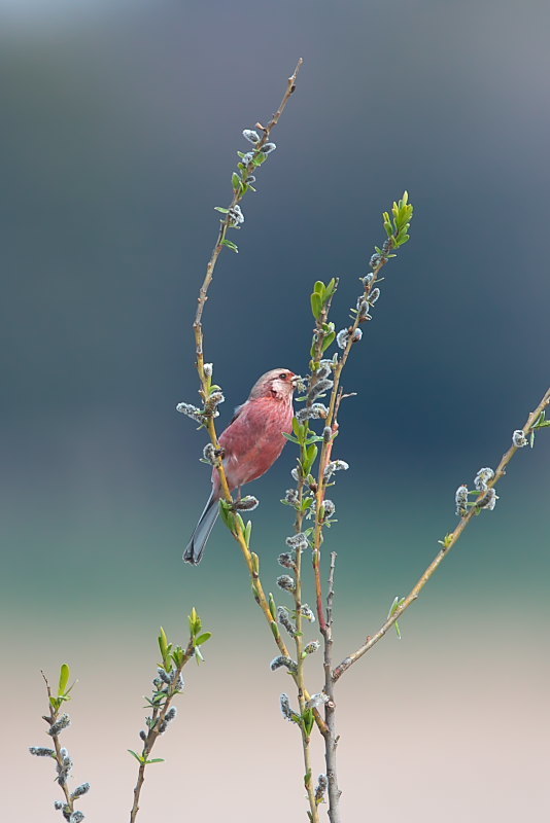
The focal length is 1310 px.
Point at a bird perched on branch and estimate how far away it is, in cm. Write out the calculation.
Position in the image: (249, 446)
Endpoints: (187, 562), (288, 370)
Apparent size = √((288 − 187)² + (562 − 370)²) = 217 px
Real size ≈ 16.2 cm
Distance from the camera = focal length × real size ÷ apparent size = 1310 × 16.2 ÷ 217 = 97.8 cm
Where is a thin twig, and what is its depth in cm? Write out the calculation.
Position in the image: (203, 382)
Endpoints: (301, 58), (321, 726)
Apparent size = √((321 − 301)² + (726 − 58)²) = 668 px
Real size ≈ 39.7 cm
Distance from the camera = focal length × real size ÷ apparent size = 1310 × 39.7 ÷ 668 = 77.9 cm
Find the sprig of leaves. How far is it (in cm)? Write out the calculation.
Position in the image: (399, 221)
Endpoints: (393, 247), (405, 191)
Apparent size = √((405 − 393)² + (247 − 191)²) = 57 px
Real size ≈ 3.5 cm
Distance from the camera = focal length × real size ÷ apparent size = 1310 × 3.5 ÷ 57 = 80.4 cm
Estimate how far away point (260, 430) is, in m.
0.971
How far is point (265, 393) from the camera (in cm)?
99.8
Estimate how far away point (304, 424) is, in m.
0.777
